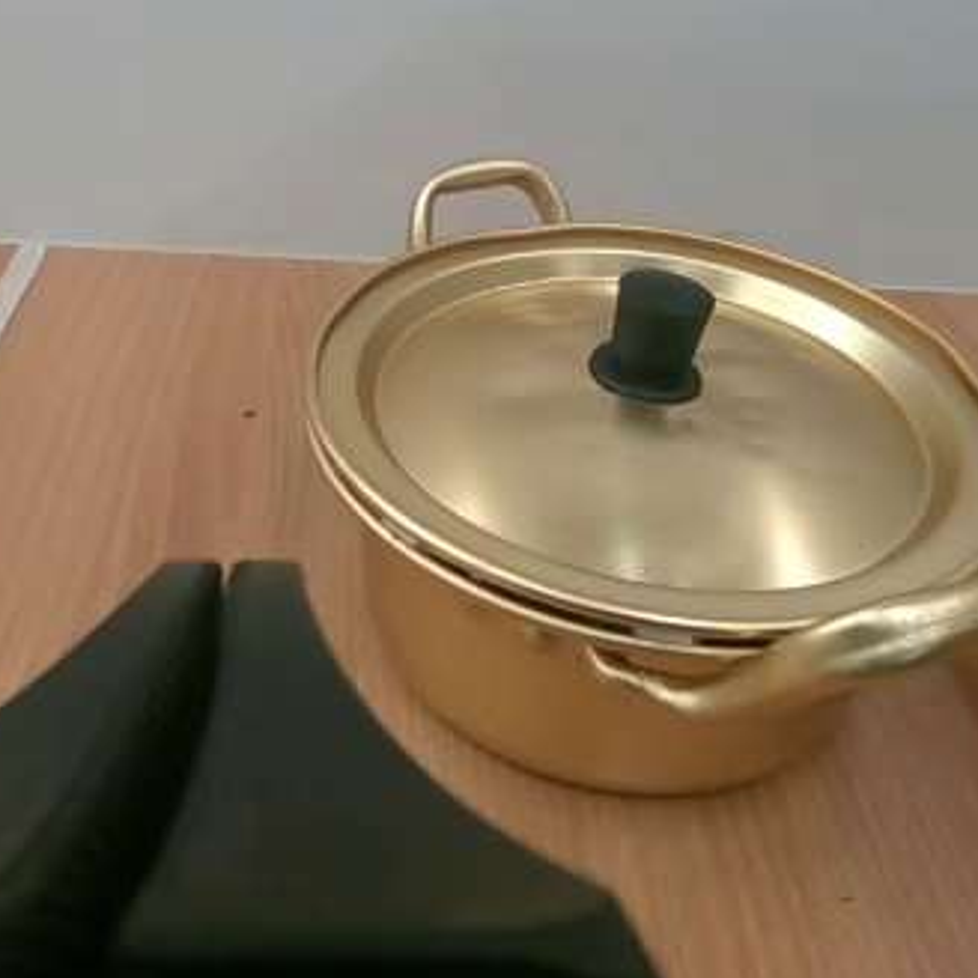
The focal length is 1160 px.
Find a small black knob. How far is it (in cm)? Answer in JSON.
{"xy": [654, 338], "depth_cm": 26.8}
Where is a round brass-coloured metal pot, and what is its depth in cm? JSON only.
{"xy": [570, 699], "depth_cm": 24.4}
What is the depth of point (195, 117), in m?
0.468
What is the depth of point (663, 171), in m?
0.471
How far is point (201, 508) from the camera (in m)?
0.354
